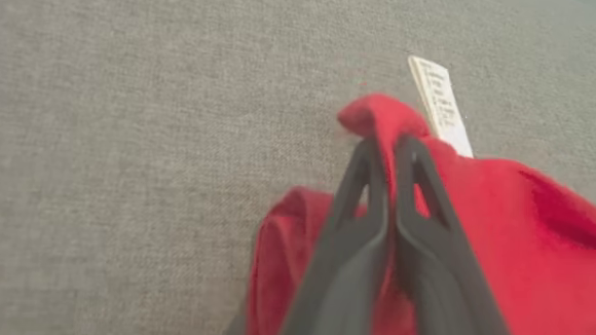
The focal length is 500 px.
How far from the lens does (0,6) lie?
166 mm

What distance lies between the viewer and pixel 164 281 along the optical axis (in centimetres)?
14.0

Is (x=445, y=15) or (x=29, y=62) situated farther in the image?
(x=445, y=15)

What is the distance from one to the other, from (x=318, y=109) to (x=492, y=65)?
0.378 ft

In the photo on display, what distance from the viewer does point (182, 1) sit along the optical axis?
0.628 feet

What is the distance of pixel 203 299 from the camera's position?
0.141 metres

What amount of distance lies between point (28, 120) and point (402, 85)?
0.432 feet

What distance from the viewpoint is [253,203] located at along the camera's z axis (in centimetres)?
15.9

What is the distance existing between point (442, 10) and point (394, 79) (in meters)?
0.076

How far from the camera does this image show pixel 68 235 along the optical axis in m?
0.139

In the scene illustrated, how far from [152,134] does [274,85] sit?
0.153ft

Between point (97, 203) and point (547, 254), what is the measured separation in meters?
0.157

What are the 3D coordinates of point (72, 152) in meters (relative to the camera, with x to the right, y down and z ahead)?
(-0.060, -0.005, 0.149)

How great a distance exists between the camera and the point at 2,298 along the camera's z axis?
0.419 feet

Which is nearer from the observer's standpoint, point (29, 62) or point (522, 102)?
point (29, 62)

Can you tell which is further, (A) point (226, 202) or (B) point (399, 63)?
(B) point (399, 63)

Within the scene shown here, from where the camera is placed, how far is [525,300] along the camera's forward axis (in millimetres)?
172

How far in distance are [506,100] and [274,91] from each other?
4.77 inches

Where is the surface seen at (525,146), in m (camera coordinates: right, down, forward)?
(0.105, -0.009, 0.219)

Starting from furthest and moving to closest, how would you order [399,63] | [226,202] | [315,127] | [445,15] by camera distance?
[445,15], [399,63], [315,127], [226,202]

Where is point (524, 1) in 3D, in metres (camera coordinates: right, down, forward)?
(0.152, -0.112, 0.309)

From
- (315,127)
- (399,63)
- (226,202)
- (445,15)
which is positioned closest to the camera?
(226,202)

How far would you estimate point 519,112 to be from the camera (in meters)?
0.232
